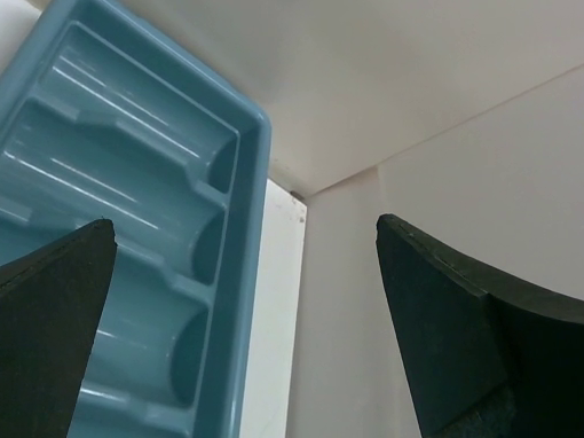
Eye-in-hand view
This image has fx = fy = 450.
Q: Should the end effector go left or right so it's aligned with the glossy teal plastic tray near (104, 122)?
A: Left, as far as I can tell.
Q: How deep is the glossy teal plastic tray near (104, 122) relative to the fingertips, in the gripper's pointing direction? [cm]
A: 24.4 centimetres from the fingertips.
